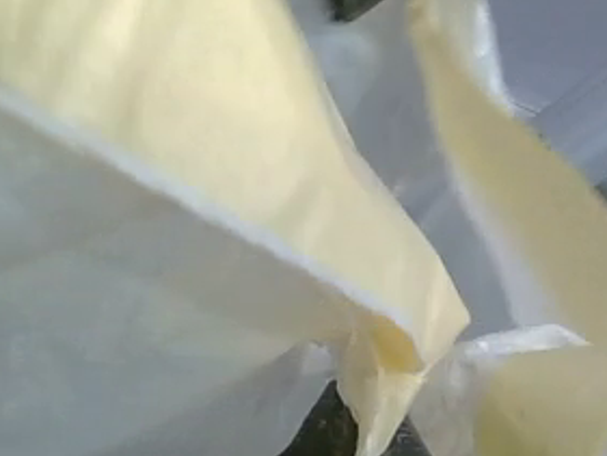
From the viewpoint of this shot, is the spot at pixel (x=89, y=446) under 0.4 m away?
Yep
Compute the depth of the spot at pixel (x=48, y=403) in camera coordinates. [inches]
Roughly 6.6 in.
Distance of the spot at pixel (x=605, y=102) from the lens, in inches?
Somewhere near 19.7 in.
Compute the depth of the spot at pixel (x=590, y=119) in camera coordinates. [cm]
Its depth is about 50.7 cm.
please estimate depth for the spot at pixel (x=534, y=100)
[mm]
Depth: 903 mm.
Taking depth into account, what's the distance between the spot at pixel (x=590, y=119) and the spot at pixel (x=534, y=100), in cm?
I get 40.9 cm.
